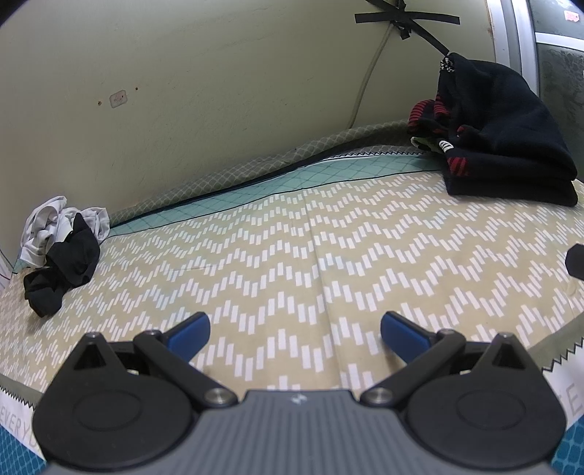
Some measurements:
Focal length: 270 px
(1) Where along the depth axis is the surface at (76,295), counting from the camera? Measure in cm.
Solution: Looks like 25.6 cm.
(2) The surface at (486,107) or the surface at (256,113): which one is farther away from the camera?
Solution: The surface at (256,113), by depth.
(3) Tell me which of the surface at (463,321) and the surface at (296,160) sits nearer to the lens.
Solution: The surface at (463,321), it seems.
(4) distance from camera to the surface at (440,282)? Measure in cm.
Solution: About 17.7 cm from the camera.
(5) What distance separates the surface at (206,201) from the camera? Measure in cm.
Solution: Approximately 39.9 cm.
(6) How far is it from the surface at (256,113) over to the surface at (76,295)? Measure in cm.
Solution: approx 38.5 cm
